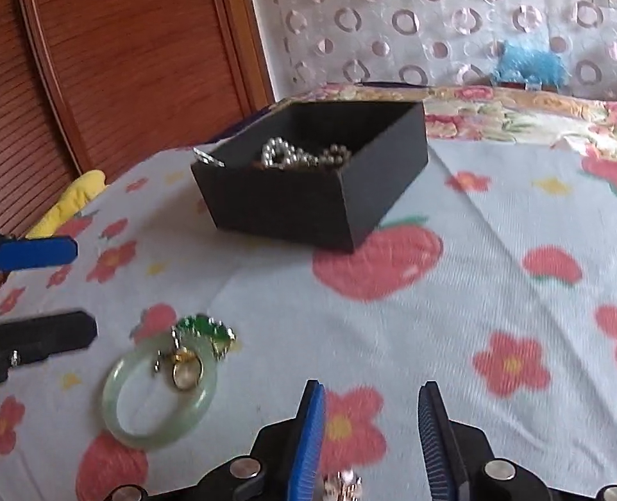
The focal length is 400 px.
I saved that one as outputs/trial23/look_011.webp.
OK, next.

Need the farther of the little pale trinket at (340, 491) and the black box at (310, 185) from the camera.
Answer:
The black box
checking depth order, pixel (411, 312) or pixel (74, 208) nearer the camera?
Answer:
Pixel (411, 312)
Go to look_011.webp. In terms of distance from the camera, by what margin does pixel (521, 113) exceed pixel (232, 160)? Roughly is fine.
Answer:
75cm
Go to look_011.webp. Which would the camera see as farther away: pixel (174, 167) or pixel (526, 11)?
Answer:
Pixel (526, 11)
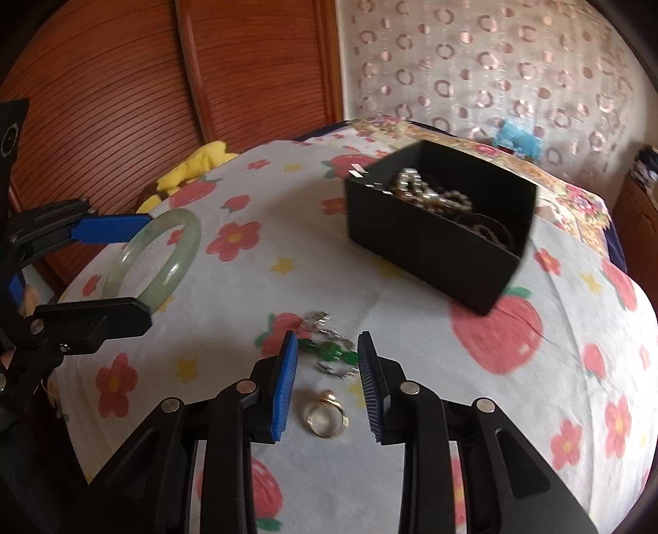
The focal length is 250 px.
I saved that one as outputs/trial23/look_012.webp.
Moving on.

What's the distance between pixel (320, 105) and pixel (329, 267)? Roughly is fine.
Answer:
122cm
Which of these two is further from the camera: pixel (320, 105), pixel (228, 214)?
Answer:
Pixel (320, 105)
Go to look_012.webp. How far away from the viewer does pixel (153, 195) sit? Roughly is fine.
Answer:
48cm
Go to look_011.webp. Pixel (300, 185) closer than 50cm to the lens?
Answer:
Yes
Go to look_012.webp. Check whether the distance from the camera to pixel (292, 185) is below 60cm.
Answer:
Yes
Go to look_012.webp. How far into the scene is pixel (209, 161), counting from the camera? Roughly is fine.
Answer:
52cm
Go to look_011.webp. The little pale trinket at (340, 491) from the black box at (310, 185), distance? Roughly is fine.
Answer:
16cm
